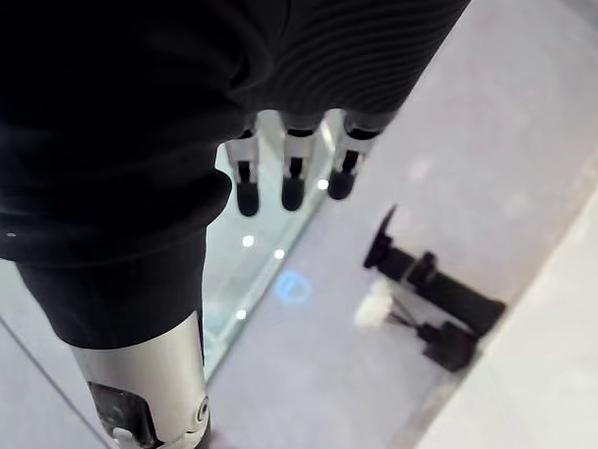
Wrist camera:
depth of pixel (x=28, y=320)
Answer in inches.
23.8 in.

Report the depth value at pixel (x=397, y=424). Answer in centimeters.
43.6 cm.

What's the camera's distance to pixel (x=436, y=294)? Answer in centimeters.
40.3 cm.

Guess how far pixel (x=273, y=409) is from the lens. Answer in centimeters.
50.4 cm.

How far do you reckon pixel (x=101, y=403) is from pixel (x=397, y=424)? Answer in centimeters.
48.4 cm.

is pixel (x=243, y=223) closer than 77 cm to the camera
Yes.

